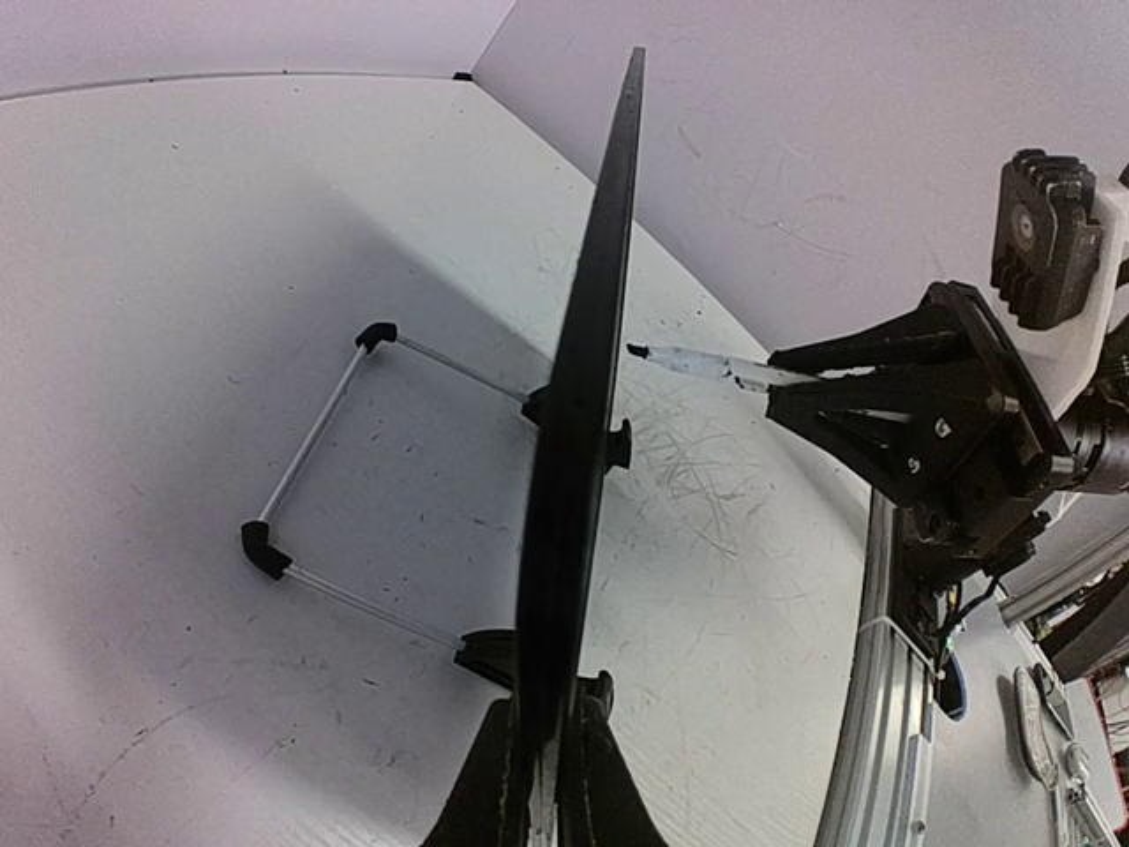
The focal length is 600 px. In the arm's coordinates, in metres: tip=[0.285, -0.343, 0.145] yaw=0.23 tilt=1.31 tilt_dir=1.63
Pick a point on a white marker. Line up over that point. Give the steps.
White marker: at (747, 374)
Spot straight below the gripper: (340, 801)
Gap right in the picture ≈ 0.065 m
Gap up in the picture ≈ 0.114 m
Picture right, in the arm's axes = (cos(yaw), sin(yaw)) = (cos(0.23), sin(0.23)) = (0.974, 0.228)
Picture up, in the arm's axes = (-sin(yaw), cos(yaw)) = (-0.228, 0.974)
Move = gap right × picture right + gap up × picture up = 0.065 × (0.974, 0.228) + 0.114 × (-0.228, 0.974) = (0.037, 0.126) m
New position = tip + move = (0.285, -0.343) + (0.037, 0.126) = (0.322, -0.217) m
Distance to move = √(0.037² + 0.126²) = 0.131 m
Already lined up (within 0.02 m)? 0.131 ≥ 0.02, so no
